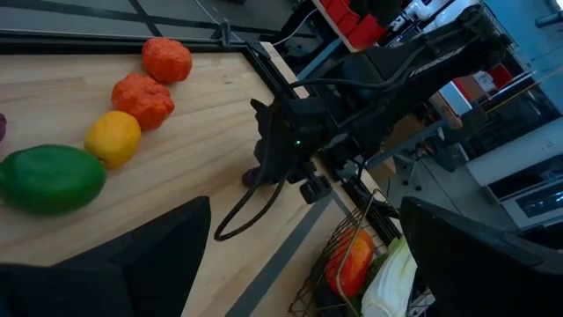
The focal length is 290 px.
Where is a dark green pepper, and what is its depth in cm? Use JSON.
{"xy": [51, 174], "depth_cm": 25.0}
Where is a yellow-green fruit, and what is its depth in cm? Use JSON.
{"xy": [114, 133], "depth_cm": 32.6}
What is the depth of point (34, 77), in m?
0.347
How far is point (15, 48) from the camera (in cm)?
34.5
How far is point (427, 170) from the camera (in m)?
4.297
